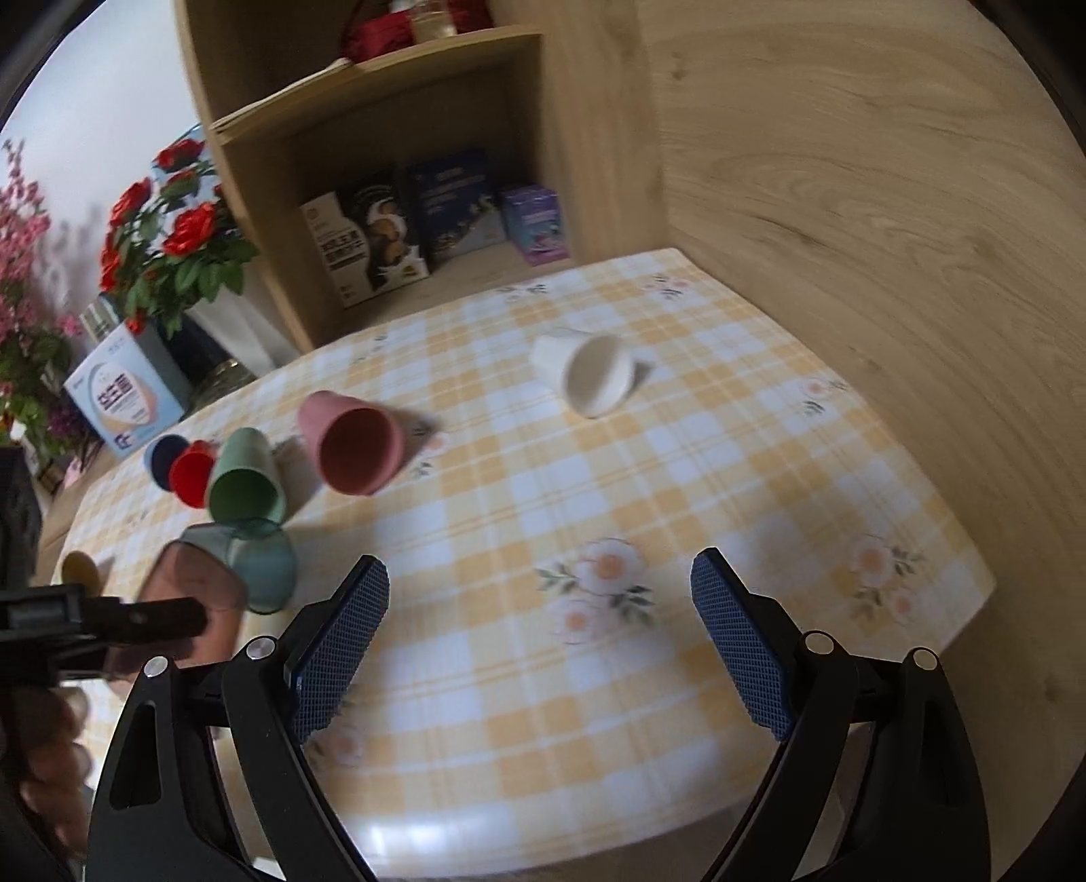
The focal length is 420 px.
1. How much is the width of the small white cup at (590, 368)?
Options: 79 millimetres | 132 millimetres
79 millimetres
